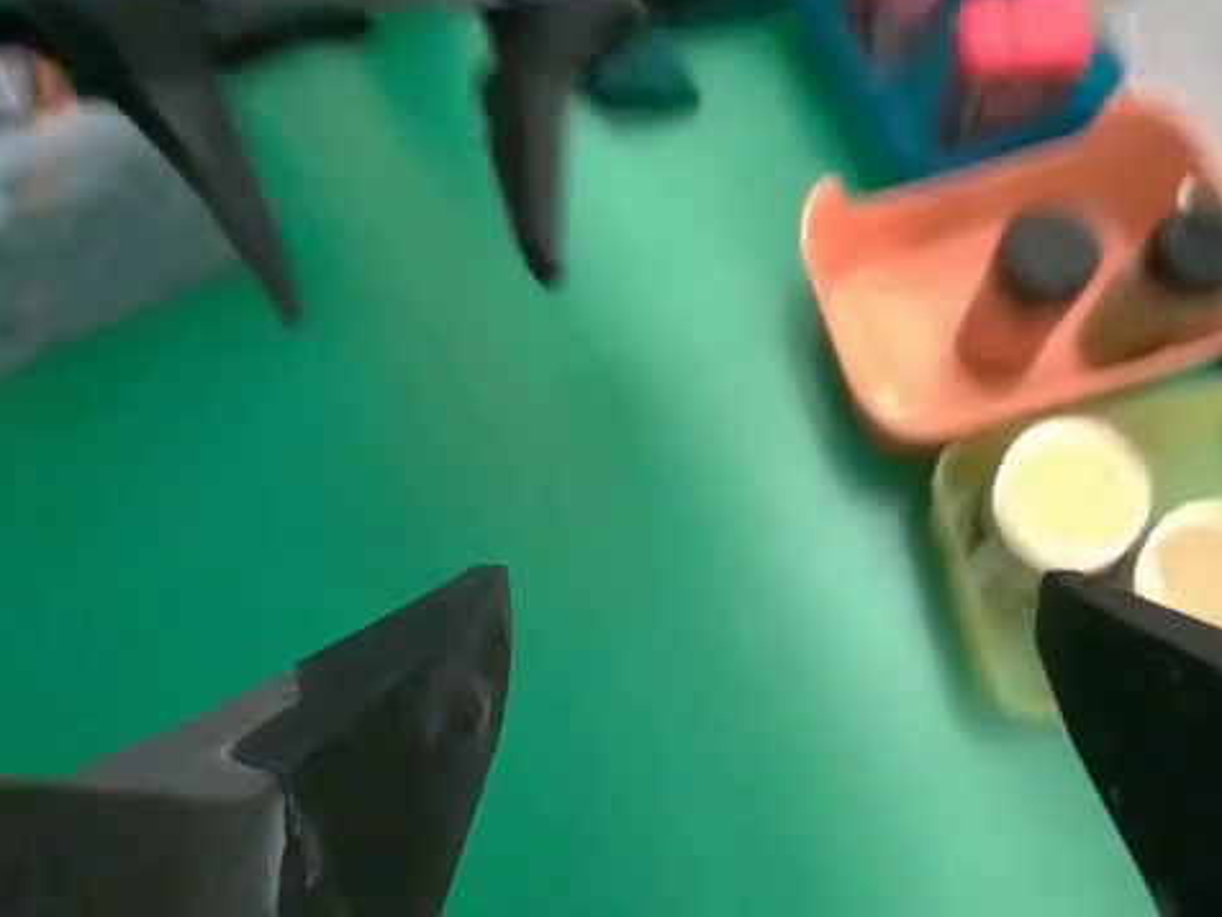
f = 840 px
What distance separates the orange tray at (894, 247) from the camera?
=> ~19 inches.
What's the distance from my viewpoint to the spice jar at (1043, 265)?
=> ~15 inches.
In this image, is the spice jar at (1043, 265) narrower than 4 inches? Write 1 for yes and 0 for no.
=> 1
